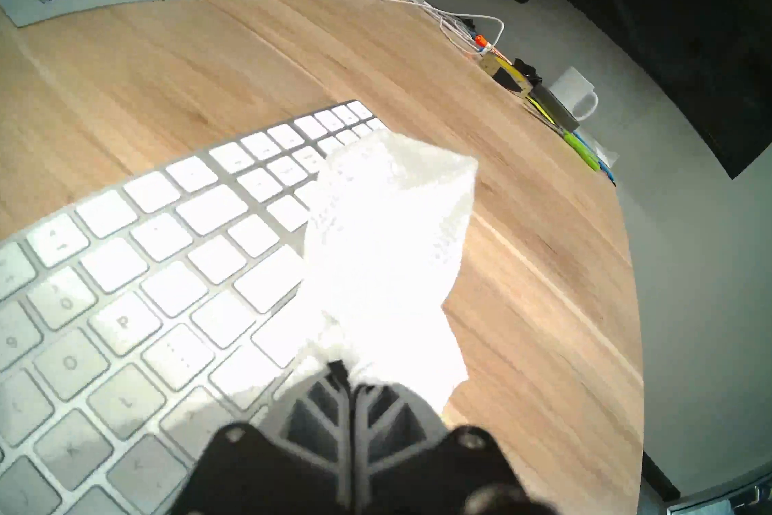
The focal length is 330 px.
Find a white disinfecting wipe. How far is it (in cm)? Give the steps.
Position in the image: (386, 247)
Edge pixels: (306, 265), (458, 273)
Size in the image = sqrt((458 - 306)**2 + (273 - 265)**2) = 152 px
True size ~ 6.2 cm
Depth = focal length * true size / size in the image = 330 * 6.2 / 152 = 13.5 cm
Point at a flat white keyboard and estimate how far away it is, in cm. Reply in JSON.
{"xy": [131, 302], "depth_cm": 9.7}
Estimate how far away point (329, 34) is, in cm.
31.4
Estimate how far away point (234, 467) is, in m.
0.066
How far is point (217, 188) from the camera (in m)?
0.135
